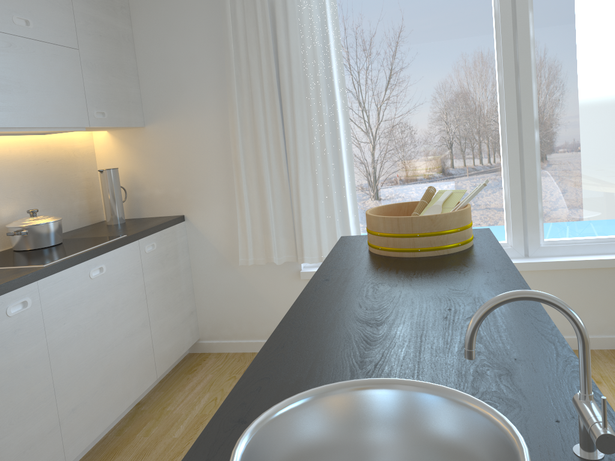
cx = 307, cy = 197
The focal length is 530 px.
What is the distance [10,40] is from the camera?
2.38 m

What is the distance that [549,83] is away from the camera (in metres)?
3.04

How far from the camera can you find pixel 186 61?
3372 mm

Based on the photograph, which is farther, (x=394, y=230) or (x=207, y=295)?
(x=207, y=295)

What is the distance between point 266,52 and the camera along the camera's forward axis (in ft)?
10.5

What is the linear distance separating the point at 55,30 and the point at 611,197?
3.16 m

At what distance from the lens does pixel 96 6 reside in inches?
120

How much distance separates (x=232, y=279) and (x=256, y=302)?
0.21 metres

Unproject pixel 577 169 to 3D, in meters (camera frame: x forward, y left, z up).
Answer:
(3.07, -1.56, 0.16)

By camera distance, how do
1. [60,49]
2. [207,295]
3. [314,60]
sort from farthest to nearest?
[207,295] → [314,60] → [60,49]

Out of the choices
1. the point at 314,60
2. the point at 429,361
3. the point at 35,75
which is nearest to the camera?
the point at 429,361

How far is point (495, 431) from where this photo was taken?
0.77m

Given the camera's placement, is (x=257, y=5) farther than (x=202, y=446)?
Yes

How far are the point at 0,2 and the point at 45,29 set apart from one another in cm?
28

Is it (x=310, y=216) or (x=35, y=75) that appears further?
(x=310, y=216)

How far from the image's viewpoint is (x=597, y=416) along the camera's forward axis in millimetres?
625

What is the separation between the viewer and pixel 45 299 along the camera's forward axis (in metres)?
2.19

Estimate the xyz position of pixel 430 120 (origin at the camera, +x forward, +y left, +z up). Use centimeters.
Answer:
(320, -74, 46)

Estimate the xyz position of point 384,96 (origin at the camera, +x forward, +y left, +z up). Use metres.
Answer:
(3.24, -0.47, 0.61)

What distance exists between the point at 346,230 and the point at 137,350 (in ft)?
4.43

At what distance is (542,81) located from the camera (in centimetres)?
305

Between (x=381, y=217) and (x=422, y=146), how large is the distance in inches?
60.1

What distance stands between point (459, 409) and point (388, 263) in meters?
0.89
